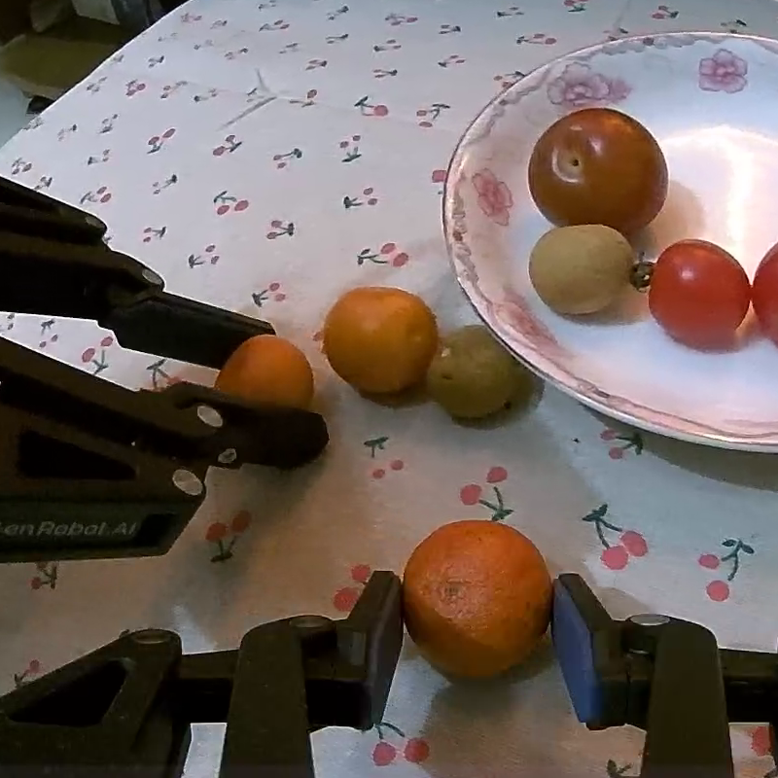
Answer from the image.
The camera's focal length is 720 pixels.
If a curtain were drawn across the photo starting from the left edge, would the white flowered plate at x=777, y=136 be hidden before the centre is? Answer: No.
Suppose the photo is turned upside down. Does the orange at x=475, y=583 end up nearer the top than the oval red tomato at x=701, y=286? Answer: Yes.
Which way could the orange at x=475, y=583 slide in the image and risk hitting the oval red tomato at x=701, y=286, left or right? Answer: Right.
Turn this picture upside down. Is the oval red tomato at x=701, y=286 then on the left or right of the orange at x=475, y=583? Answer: Left.
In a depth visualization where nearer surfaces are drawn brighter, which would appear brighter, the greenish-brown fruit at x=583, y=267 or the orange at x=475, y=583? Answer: The orange.
